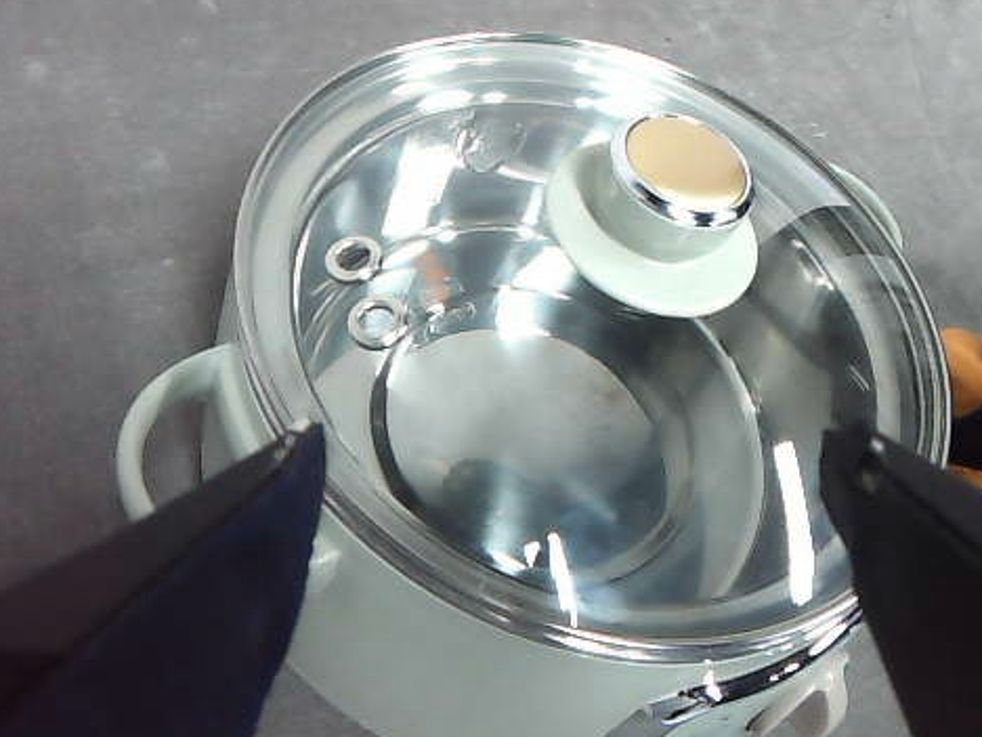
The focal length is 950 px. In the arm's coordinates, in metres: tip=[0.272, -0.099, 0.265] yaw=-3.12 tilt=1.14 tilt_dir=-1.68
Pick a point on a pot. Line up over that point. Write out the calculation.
Pot: pixel (366, 609)
Spot straight below the gripper: below the image
Error right in the image ≈ -0.017 m
Error up in the image ≈ 0.037 m
Image right, in the arm's axes = (cos(yaw), sin(yaw)) = (cos(-3.12), sin(-3.12)) = (-1.000, -0.022)
Image up, in the arm's axes = (-sin(yaw), cos(yaw)) = (0.022, -1.000)
Move = error right × image right + error up × image up = -0.017 × (-1.000, -0.022) + 0.037 × (0.022, -1.000) = (0.018, -0.037) m
Goal = tip + move = (0.272, -0.099) + (0.018, -0.037) = (0.290, -0.136) m
Length of the move = √(0.018² + (-0.037)²) = 0.041 m
Lined up before moving (within 0.02 m)? 0.041 ≥ 0.02, so no
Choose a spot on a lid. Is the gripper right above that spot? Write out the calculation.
Lid: pixel (521, 362)
Spot straight below the gripper: below the image
Error right in the image ≈ 0.032 m
Error up in the image ≈ 0.162 m
Image right, in the arm's axes = (cos(yaw), sin(yaw)) = (cos(-3.12), sin(-3.12)) = (-1.000, -0.022)
Image up, in the arm's axes = (-sin(yaw), cos(yaw)) = (0.022, -1.000)
Move = error right × image right + error up × image up = 0.032 × (-1.000, -0.022) + 0.162 × (0.022, -1.000) = (-0.028, -0.163) m
Goal = tip + move = (0.272, -0.099) + (-0.028, -0.163) = (0.244, -0.262) m
Length of the move = √((-0.028)² + (-0.163)²) = 0.165 m
Lined up (within 0.02 m)? 0.165 ≥ 0.02, so no
